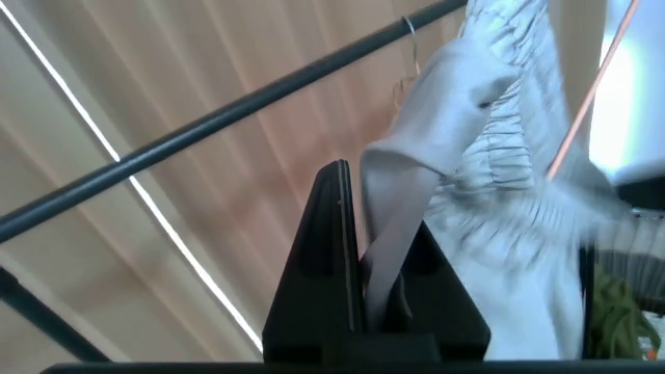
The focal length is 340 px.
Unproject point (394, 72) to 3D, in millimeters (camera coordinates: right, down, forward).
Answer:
(130, -235, 695)

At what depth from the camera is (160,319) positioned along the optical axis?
0.654 metres

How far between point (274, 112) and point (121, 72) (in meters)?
0.242

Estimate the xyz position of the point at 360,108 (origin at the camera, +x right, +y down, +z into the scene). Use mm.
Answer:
(58, -157, 687)

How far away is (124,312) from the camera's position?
2.026 ft

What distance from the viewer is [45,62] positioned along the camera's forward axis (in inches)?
17.50

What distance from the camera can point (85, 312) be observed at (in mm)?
586

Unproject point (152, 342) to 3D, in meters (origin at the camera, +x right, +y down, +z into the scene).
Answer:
(-0.359, 0.314, 0.667)

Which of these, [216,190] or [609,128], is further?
[609,128]

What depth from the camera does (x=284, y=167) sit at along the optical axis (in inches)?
25.78

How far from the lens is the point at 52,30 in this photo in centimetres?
43.8

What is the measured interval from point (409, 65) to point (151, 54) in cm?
49.0

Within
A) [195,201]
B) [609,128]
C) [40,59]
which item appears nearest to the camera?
[40,59]

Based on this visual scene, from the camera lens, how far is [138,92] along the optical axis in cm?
50.8

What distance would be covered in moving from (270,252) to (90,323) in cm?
34.2

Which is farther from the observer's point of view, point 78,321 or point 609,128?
point 609,128

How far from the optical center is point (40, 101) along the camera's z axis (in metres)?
0.455

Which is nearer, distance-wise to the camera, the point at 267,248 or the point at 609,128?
the point at 267,248

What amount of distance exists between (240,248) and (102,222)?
9.47 inches

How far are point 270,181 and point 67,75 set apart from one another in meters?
0.345

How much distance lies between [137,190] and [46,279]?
20.6cm

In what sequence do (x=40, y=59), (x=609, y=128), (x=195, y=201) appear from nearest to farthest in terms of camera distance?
(x=40, y=59) → (x=195, y=201) → (x=609, y=128)

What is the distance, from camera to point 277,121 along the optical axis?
0.618m
